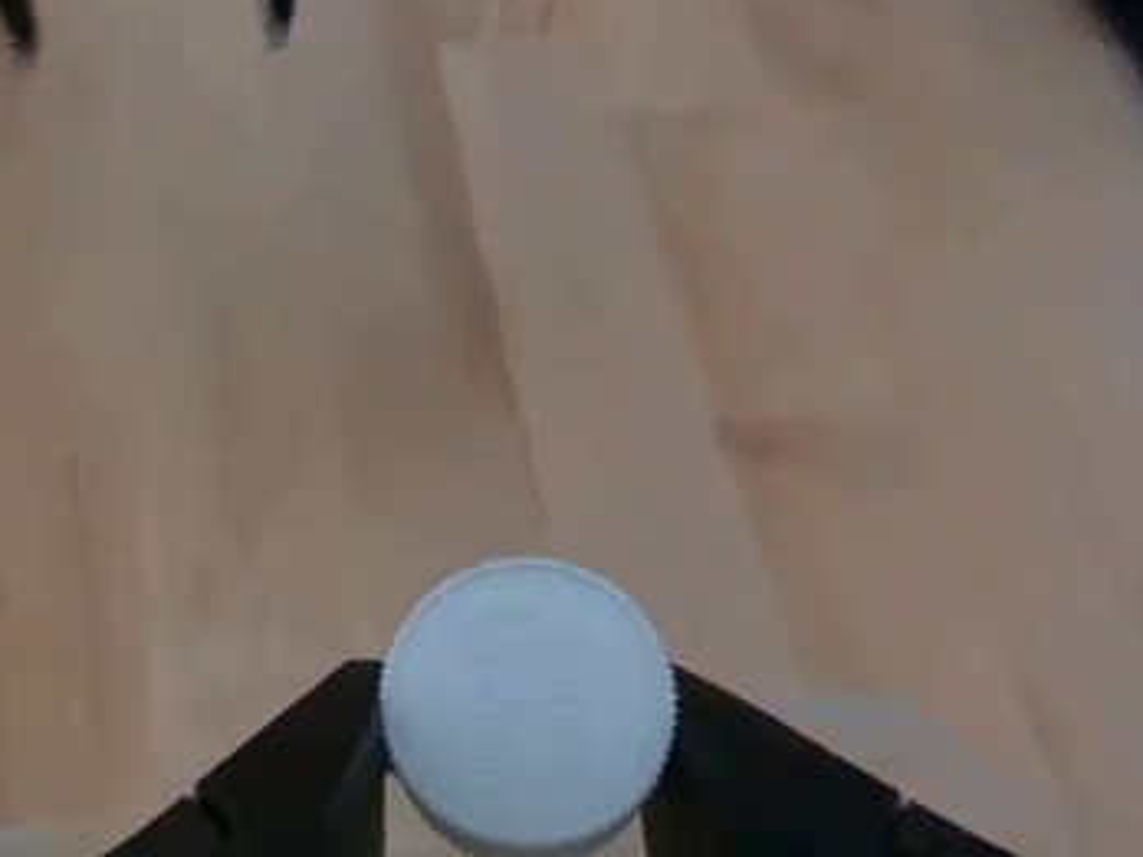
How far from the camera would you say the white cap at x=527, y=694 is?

9.4 cm.

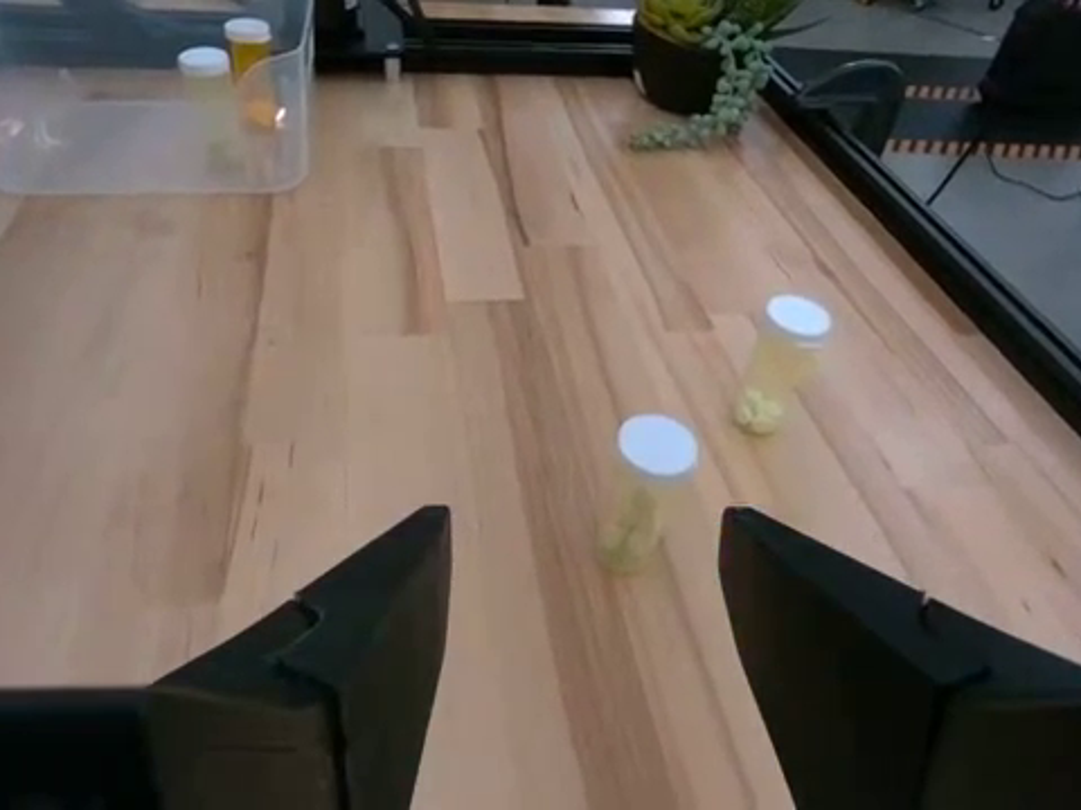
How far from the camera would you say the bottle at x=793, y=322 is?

29.3 cm.

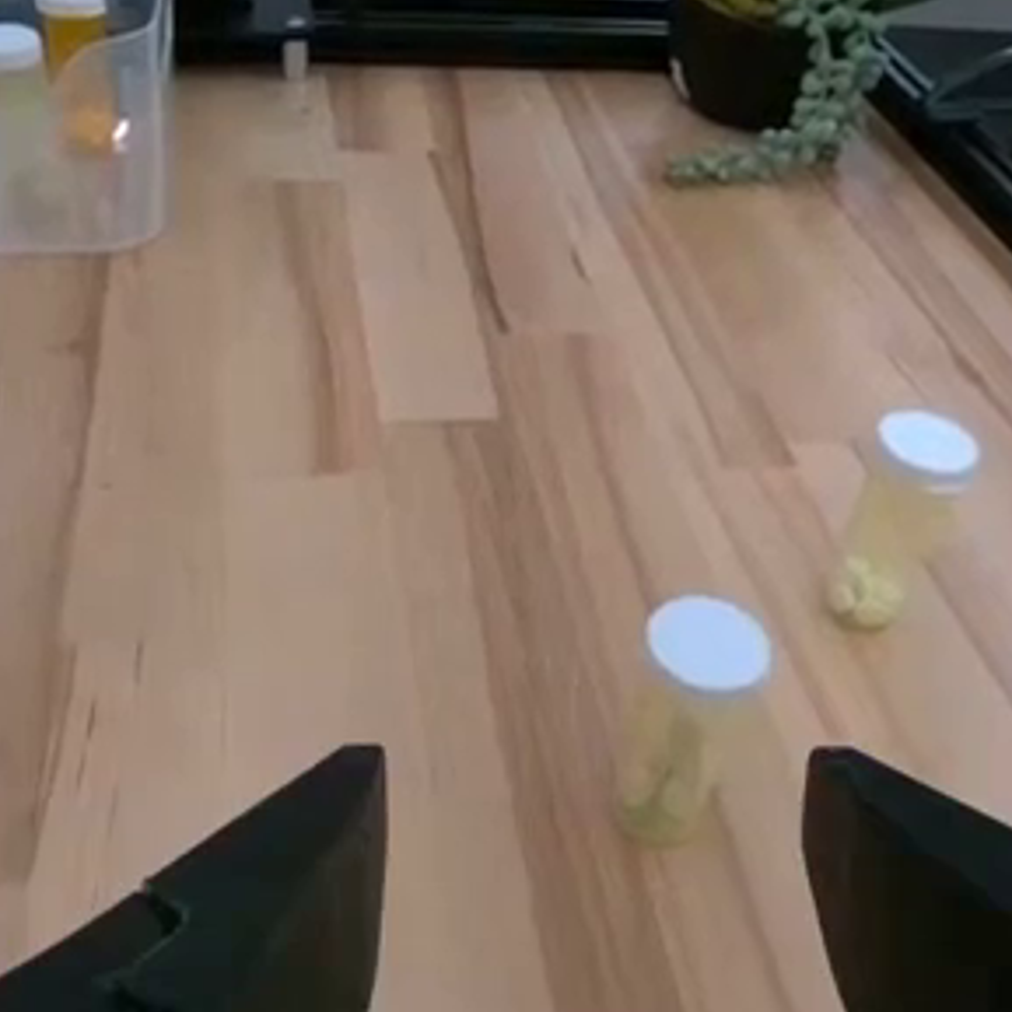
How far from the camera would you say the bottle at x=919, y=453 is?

29.2 cm.

